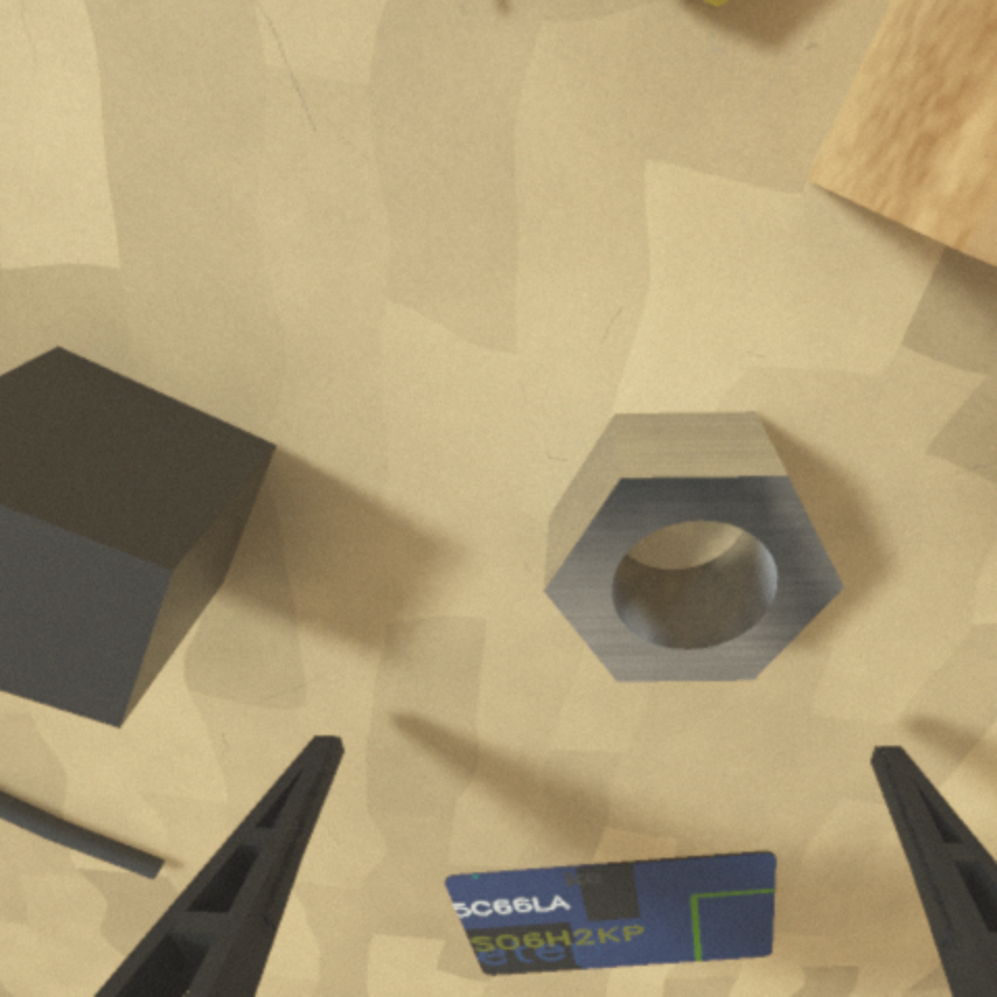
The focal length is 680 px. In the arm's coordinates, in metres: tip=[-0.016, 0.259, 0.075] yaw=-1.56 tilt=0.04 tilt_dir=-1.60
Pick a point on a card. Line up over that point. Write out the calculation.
Card: at (620, 912)
Where the gripper would land: (603, 691)
Gap right in the picture ≈ 0.006 m
Gap up in the picture ≈ -0.086 m
Picture right, in the arm's axes = (cos(yaw), sin(yaw)) = (cos(-1.56), sin(-1.56)) = (0.011, -1.000)
Picture up, in the arm's axes = (-sin(yaw), cos(yaw)) = (1.000, 0.011)
Move = gap right × picture right + gap up × picture up = 0.006 × (0.011, -1.000) + (-0.086) × (1.000, 0.011) = (-0.086, -0.007) m
Target = tip + move = (-0.016, 0.259) + (-0.086, -0.007) = (-0.102, 0.252) m
Length of the move = √((-0.086)² + (-0.007)²) = 0.086 m
Lined up already (within 0.02 m)? 0.086 ≥ 0.02, so no
